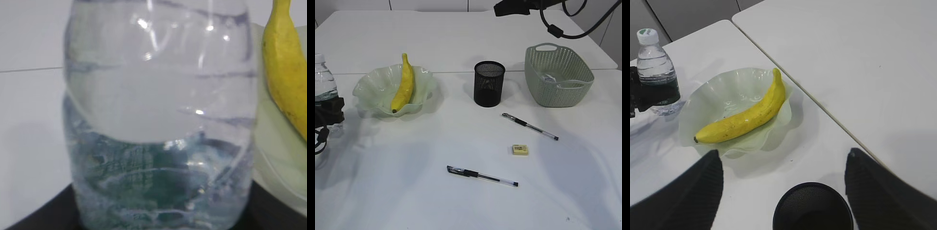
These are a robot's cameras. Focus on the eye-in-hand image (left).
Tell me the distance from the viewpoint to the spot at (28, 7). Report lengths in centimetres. 49.2 cm
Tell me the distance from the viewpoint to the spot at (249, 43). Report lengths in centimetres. 39.6 cm
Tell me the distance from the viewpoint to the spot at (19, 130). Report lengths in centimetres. 24.6 cm
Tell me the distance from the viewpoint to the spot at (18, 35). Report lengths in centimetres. 40.4 cm
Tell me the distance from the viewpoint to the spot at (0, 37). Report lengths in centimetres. 39.8 cm
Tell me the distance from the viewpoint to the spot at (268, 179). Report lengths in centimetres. 20.0 cm
